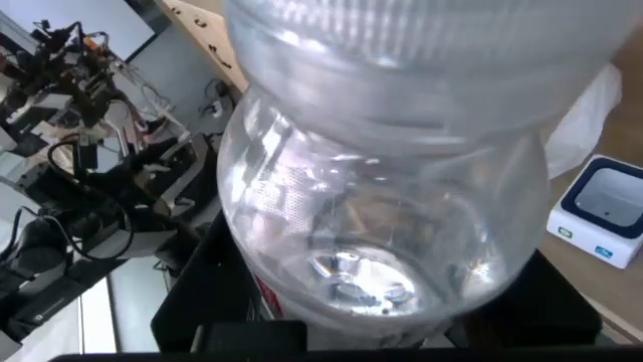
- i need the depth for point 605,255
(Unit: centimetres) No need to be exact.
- around 41 centimetres
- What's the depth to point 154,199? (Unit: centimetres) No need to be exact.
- around 51 centimetres
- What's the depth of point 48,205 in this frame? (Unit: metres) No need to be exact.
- around 0.45 metres
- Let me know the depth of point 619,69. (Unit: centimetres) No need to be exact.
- around 55 centimetres
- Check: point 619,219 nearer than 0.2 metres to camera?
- no
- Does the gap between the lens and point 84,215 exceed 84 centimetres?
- no
